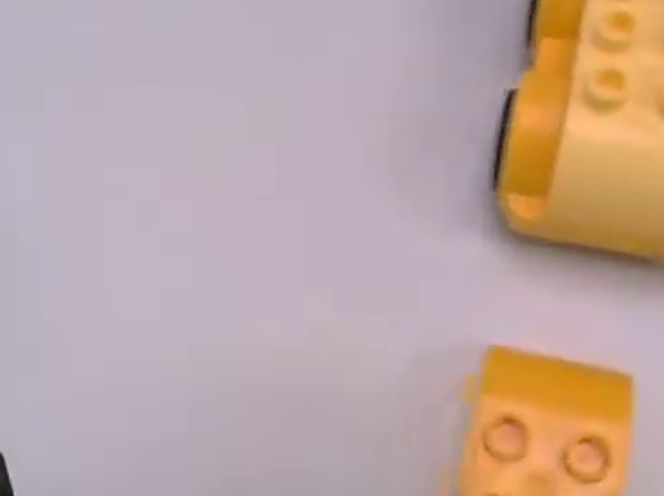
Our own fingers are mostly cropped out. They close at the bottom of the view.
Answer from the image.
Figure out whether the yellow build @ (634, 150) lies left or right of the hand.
right
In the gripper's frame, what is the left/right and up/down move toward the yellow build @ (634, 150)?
right by 61 millimetres; up by 23 millimetres
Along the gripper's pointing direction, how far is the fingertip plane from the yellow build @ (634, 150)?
73 millimetres
